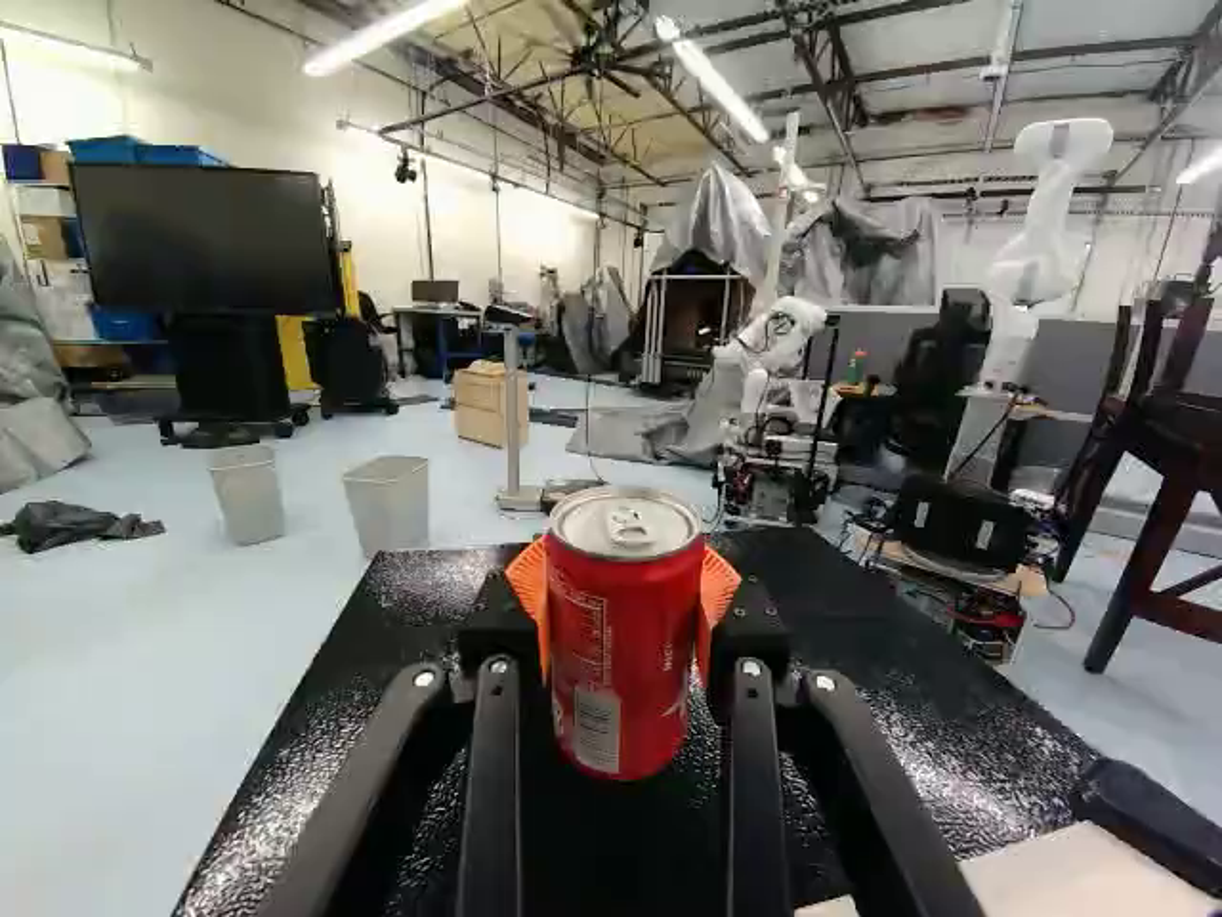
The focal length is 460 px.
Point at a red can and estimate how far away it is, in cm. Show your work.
Position in the image: (634, 721)
Edges: (624, 488), (624, 778)
Span in pixels = 778 − 488 = 290 px
True span ≈ 12.2 cm
Distance = focal length × true span ÷ span in pixels = 460 × 12.2 ÷ 290 = 19.4 cm
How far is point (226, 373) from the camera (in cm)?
330.2
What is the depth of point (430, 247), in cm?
637.4
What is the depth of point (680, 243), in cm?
469.2
